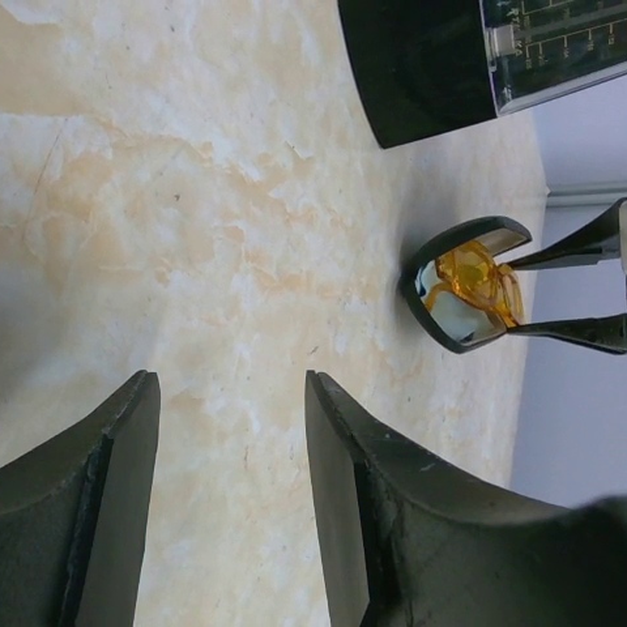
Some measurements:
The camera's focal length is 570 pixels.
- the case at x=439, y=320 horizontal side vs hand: Right
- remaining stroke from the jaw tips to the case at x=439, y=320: 15.4cm
